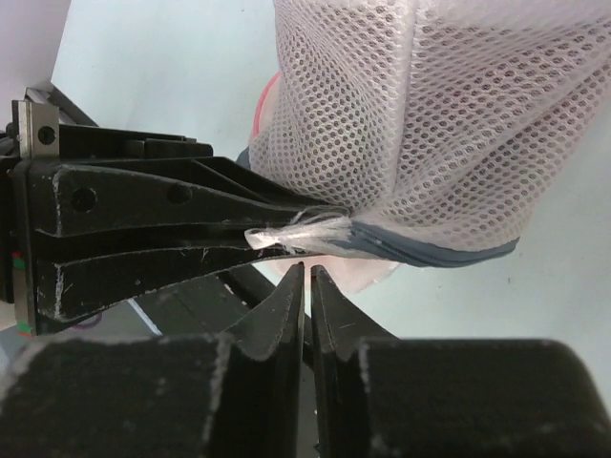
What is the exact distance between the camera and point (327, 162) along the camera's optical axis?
0.577 feet

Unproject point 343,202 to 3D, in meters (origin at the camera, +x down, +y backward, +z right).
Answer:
(-0.014, -0.183, 0.016)

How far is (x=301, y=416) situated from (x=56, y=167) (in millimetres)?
326

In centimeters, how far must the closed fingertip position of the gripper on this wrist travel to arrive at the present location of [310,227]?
1.9

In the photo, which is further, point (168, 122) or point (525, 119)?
point (168, 122)

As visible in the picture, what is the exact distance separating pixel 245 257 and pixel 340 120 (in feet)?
0.242

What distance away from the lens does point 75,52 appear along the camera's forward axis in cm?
53.5

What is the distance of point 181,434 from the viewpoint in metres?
0.030

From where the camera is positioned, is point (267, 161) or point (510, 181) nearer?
point (510, 181)

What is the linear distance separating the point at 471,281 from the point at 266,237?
19.6 centimetres

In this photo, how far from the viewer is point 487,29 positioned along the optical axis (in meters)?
0.119

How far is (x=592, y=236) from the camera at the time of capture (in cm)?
24.6

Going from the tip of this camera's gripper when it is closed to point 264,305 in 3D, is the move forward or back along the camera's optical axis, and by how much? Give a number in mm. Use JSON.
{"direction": "back", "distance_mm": 50}

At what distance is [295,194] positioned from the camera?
0.187m

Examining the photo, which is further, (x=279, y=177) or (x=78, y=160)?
(x=279, y=177)

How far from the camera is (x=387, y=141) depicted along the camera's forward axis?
155 mm

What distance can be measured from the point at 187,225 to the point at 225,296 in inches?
10.75

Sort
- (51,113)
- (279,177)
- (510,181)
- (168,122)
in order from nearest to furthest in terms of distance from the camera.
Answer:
1. (51,113)
2. (510,181)
3. (279,177)
4. (168,122)

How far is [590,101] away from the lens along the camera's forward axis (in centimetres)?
14.1

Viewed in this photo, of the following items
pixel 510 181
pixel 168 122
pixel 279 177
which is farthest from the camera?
pixel 168 122

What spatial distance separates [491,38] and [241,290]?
1.094 feet

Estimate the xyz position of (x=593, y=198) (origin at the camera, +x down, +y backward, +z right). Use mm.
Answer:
(-22, -245, 188)

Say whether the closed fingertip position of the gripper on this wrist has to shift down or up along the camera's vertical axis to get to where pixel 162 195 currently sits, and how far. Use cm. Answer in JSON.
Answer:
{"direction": "up", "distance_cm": 3.0}

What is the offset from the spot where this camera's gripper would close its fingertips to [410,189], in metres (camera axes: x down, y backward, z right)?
(-0.035, -0.007, 0.043)

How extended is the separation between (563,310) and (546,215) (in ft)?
0.220

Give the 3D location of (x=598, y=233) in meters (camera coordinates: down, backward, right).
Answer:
(0.001, -0.244, 0.191)

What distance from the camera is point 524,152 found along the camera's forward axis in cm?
14.7
